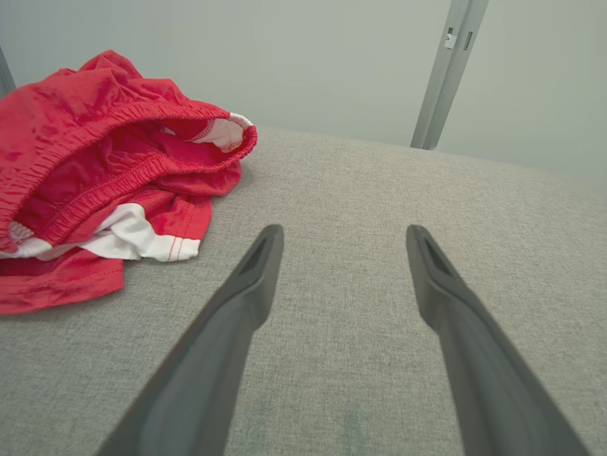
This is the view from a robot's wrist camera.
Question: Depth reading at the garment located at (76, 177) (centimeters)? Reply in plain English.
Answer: Approximately 20.2 centimeters.

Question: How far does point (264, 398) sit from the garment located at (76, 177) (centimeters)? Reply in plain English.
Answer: About 17.4 centimeters apart.

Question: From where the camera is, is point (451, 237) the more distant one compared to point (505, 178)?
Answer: No.

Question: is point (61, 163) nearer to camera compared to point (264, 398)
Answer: No.

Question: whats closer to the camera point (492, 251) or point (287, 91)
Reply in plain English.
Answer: Point (492, 251) is closer to the camera.

